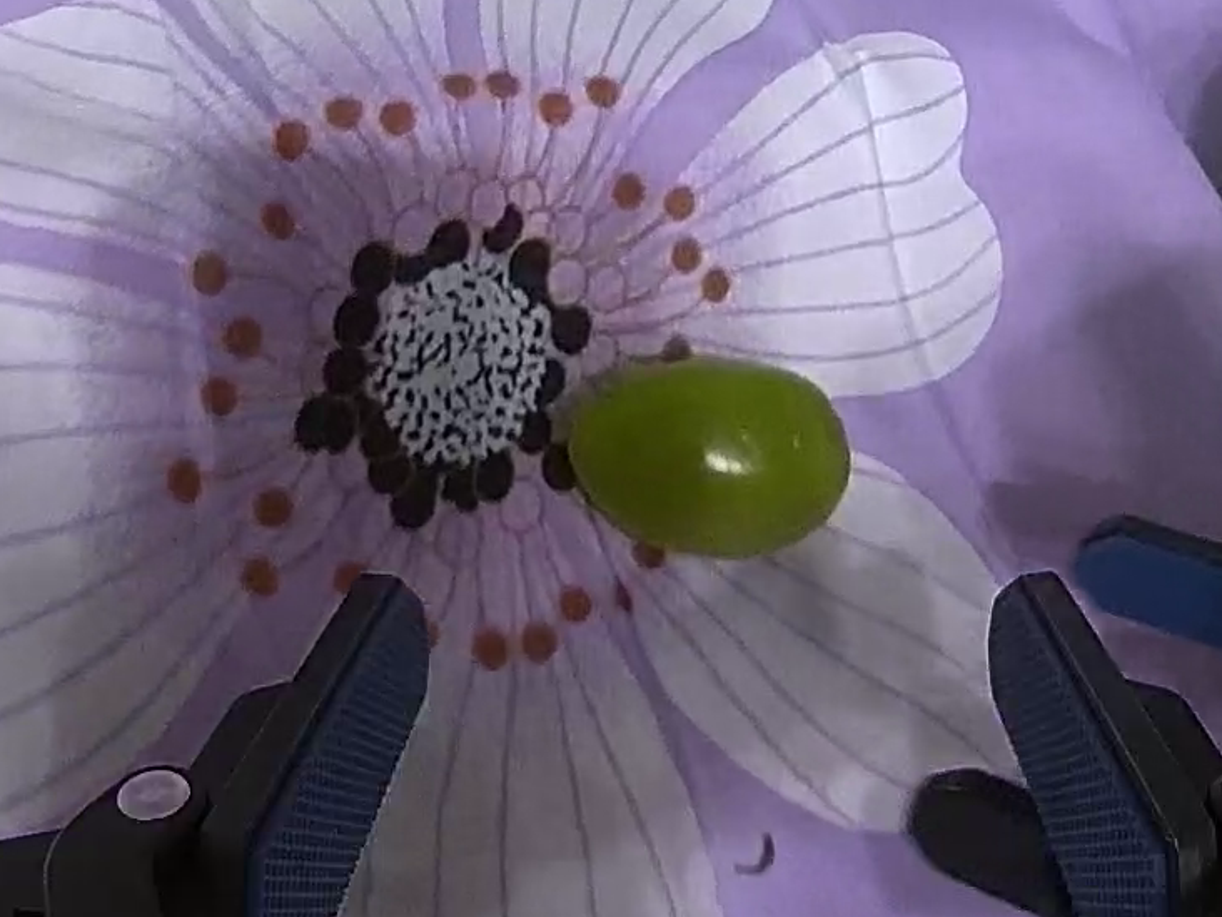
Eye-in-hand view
the purple flowered cloth z distance from camera:
147 millimeters
the green oval fruit width estimate:
32 millimeters
the green oval fruit measured length:
45 millimeters
3D distance between the green oval fruit at (x=701, y=453) and the purple flowered cloth at (x=60, y=67):
128 millimeters
